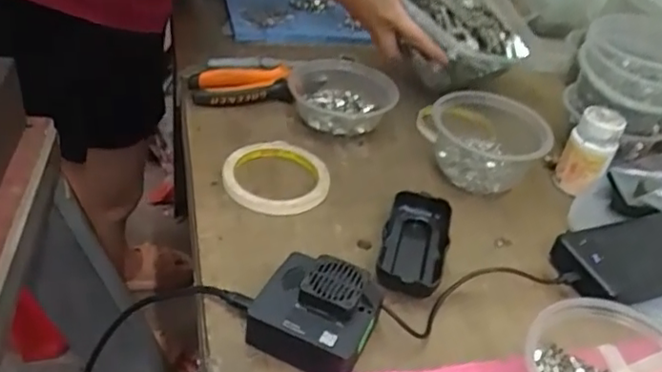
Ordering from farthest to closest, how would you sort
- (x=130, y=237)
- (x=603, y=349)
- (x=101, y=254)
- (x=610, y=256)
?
(x=130, y=237) > (x=101, y=254) > (x=610, y=256) > (x=603, y=349)

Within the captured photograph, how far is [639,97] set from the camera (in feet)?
1.993

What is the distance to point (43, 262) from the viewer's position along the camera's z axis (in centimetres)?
76.6

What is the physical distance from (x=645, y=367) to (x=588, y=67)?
30.3 cm

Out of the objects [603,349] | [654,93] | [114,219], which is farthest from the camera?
[114,219]

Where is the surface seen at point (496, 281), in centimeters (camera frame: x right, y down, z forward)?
(13.5, 7.8, 50.7)

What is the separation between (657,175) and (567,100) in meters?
0.119

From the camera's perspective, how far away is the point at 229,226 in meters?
0.522

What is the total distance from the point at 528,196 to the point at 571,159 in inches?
2.20

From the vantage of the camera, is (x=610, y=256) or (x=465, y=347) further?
(x=610, y=256)

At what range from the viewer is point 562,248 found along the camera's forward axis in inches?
20.94

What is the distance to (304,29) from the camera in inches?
33.06

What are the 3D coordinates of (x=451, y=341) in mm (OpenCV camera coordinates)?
(90, 115, 464)

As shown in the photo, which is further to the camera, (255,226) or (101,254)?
(101,254)

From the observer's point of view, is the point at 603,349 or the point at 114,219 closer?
the point at 603,349

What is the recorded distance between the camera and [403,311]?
1.577ft

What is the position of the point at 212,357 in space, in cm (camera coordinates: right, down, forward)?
(-8.1, 11.7, 42.6)

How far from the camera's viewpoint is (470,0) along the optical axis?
738 millimetres

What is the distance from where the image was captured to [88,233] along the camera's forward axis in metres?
0.749

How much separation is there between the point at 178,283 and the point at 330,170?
0.840m

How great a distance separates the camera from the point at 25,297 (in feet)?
3.765

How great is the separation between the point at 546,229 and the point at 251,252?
0.270 metres

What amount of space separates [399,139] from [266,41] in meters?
0.238
